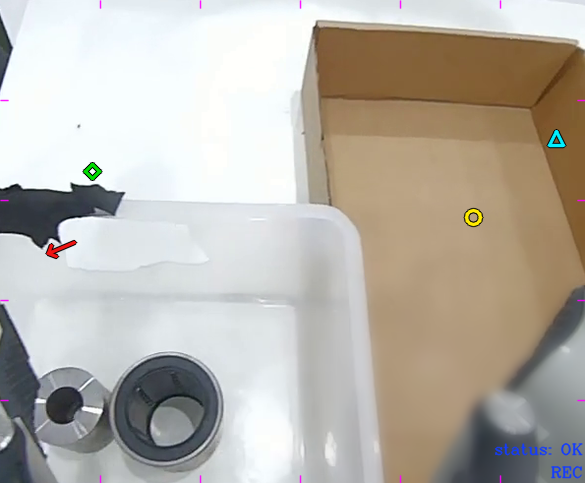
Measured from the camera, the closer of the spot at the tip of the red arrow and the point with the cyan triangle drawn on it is the spot at the tip of the red arrow.
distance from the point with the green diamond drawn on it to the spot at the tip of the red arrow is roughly 11 cm
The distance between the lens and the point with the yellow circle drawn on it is 36 cm.
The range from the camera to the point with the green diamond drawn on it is 35 cm.
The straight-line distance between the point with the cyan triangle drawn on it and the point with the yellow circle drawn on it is 11 cm.
